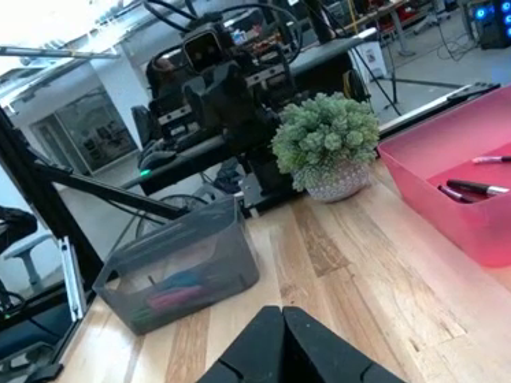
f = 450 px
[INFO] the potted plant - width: 134mm
